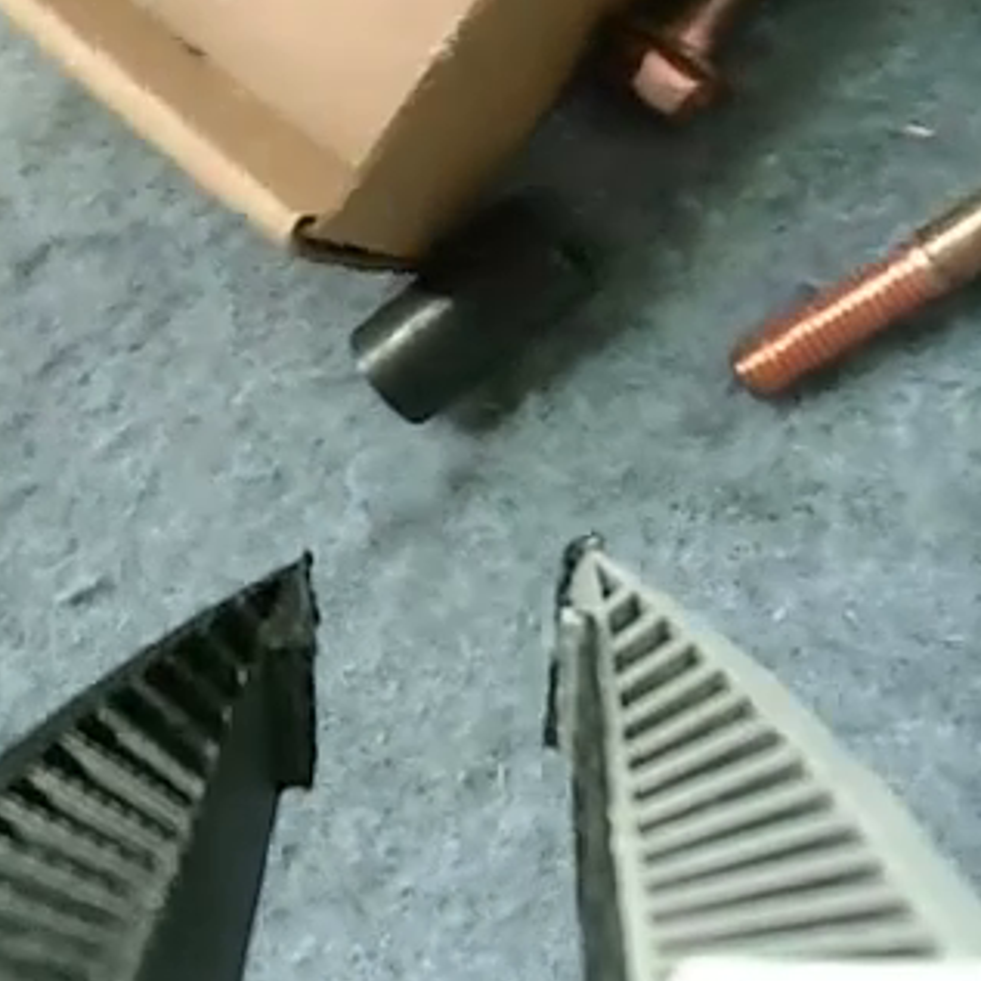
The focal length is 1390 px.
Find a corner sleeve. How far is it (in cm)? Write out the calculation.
Pixel: (471, 311)
Edge pixels: (379, 393), (561, 229)
Size in the image = √((561 - 379)² + (393 - 229)²) = 245 px
Actual size ≈ 3.5 cm
Depth = focal length × actual size / size in the image = 1390 × 3.5 / 245 = 19.9 cm
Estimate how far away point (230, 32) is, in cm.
22.5
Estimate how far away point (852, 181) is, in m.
0.195
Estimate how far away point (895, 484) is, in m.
0.194
